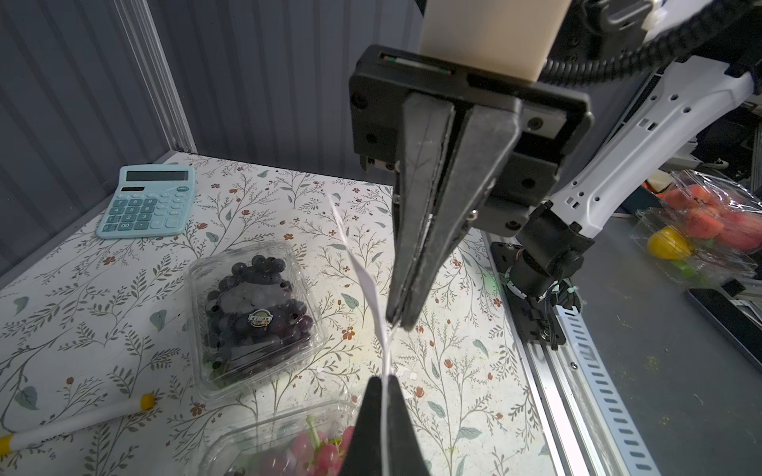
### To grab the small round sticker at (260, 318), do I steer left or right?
left

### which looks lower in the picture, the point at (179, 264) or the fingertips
the fingertips

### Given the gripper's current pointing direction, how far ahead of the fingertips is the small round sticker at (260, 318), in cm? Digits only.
16.4

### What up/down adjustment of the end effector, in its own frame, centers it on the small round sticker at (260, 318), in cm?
down by 12.1

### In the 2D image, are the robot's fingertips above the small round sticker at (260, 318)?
no

